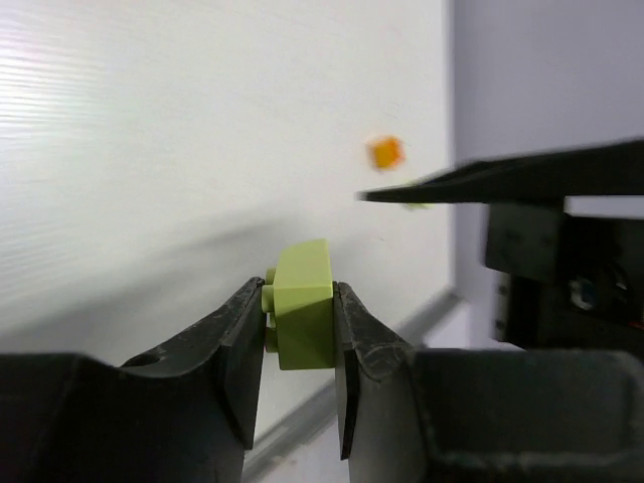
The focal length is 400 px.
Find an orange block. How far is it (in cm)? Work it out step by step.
Position in the image: (385, 150)
Endpoints: (382, 136), (390, 168)
Apparent span = √((390 - 382)² + (168 - 136)²) = 33 px
Real span ≈ 3.9 cm
Depth = focal length × real span / apparent span = 400 × 3.9 / 33 = 47.3 cm
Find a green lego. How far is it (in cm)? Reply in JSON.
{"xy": [298, 299], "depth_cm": 12.5}
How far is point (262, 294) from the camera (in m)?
0.128
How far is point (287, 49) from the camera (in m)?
0.363
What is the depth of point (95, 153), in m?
0.248
